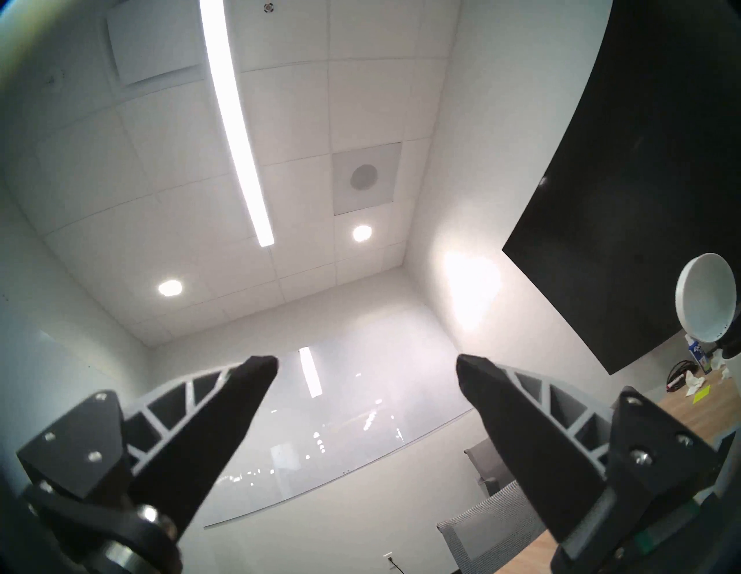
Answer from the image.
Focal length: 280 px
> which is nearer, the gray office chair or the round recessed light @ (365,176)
The gray office chair
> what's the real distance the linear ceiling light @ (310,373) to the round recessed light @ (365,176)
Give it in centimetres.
Around 189.4 cm
